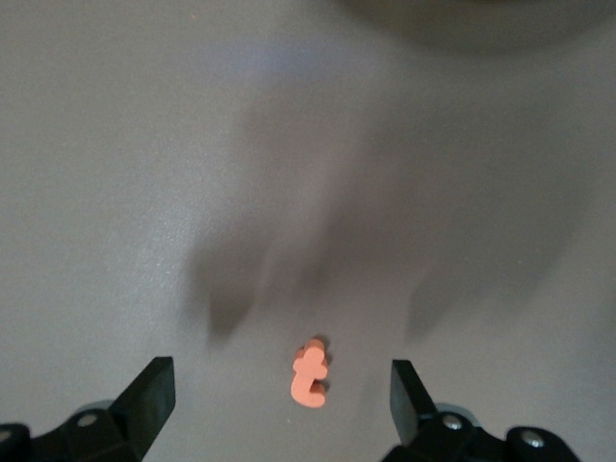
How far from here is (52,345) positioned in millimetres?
178

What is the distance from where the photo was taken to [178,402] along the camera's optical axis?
184 mm

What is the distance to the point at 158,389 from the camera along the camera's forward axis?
0.437 ft

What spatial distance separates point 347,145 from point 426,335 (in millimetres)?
97

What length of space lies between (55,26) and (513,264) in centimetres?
22.3

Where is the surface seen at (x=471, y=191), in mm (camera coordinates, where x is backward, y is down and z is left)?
(-165, -18, -71)

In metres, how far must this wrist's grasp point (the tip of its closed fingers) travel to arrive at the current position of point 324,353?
0.019

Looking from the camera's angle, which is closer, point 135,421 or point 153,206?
point 135,421

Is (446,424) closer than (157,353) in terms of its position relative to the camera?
Yes

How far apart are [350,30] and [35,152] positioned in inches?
5.74

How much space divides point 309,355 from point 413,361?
5.2 cm

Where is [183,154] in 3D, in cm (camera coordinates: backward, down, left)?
(-16.2, -3.4, 5.5)

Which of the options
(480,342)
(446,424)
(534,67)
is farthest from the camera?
(480,342)

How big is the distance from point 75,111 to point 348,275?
13.9 centimetres

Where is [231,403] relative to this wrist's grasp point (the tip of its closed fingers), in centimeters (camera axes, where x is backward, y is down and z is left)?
(-2.0, 2.5, 2.8)

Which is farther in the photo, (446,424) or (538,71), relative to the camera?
(538,71)

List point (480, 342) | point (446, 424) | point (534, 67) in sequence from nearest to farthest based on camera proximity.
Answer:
point (446, 424), point (534, 67), point (480, 342)

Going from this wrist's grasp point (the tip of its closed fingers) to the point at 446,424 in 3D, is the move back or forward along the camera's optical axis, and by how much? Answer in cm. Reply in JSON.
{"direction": "back", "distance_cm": 6.1}

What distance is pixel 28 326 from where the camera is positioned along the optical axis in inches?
6.94

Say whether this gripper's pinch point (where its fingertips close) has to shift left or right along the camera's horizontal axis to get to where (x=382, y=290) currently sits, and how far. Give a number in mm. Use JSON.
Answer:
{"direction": "right", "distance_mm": 44}

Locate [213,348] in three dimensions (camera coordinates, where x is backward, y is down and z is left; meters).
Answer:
(-0.179, 0.056, 0.047)

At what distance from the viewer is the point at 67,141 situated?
16.1 cm

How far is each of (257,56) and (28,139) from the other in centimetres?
10.6

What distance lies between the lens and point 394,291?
17.3cm

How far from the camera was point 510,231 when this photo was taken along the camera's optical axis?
16.8cm

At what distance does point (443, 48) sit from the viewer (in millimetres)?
152

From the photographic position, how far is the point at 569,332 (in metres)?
0.178
